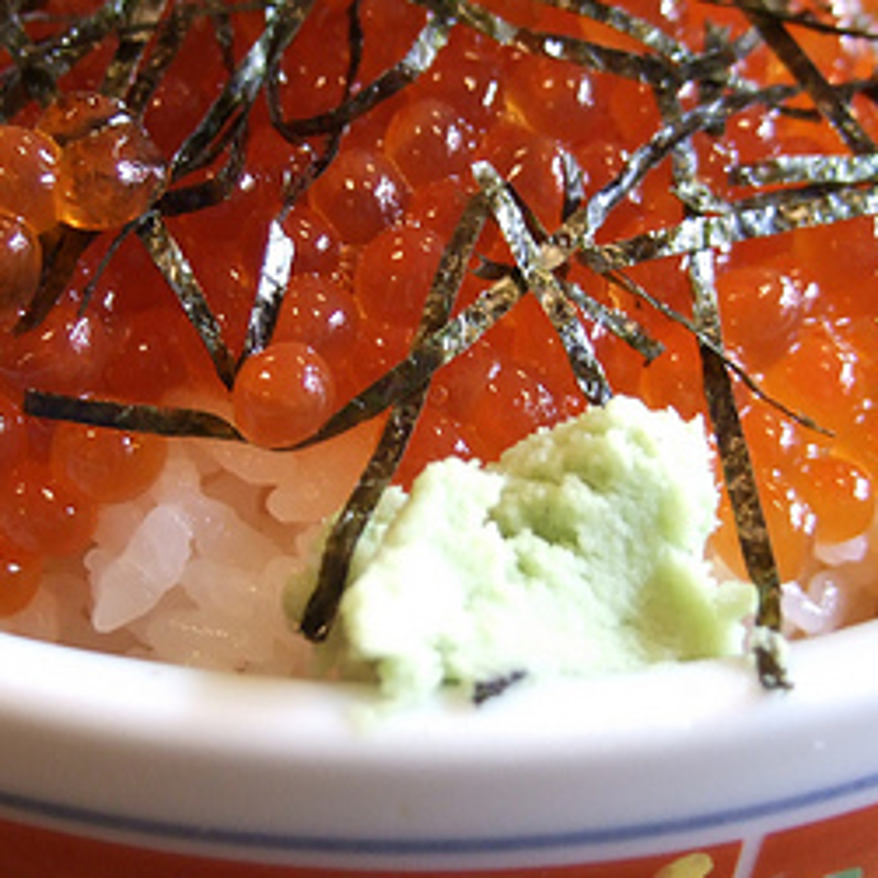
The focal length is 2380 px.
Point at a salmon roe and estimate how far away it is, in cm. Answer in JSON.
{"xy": [232, 225], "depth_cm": 16.4}
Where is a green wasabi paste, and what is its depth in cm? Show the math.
Position in the image: (543, 561)
Endpoints: (295, 603), (715, 512)
Apparent size = √((715 − 295)² + (603 − 512)²) = 430 px
True size ≈ 2.5 cm
Distance = focal length × true size ÷ apparent size = 2380 × 2.5 ÷ 430 = 13.8 cm
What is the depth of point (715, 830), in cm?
13.5
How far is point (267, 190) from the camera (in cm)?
16.4
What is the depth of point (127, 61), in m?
0.168
